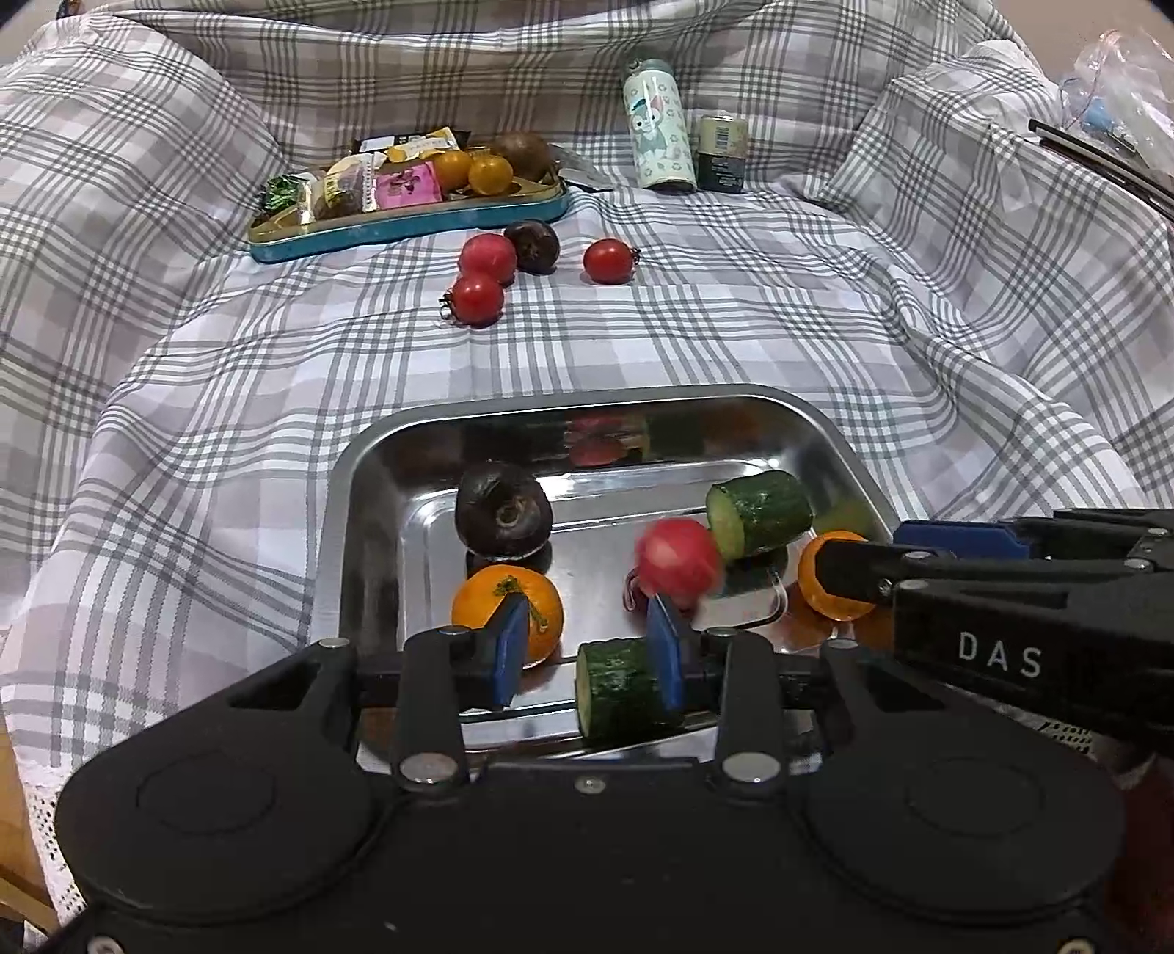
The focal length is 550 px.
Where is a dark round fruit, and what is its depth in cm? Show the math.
Position in the image: (503, 507)
Edges: (455, 512), (552, 512)
Span in the image = 552 - 455 = 97 px
Real span ≈ 4.2 cm
Distance = focal length · real span / span in the image = 550 · 4.2 / 97 = 23.8 cm
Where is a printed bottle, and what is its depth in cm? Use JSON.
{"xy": [657, 125], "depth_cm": 49.4}
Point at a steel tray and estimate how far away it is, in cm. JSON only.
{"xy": [588, 397], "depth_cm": 26.9}
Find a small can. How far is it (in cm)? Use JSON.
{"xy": [723, 151], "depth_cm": 51.7}
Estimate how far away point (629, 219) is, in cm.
46.4
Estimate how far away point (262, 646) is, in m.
0.174
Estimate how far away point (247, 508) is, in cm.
22.7
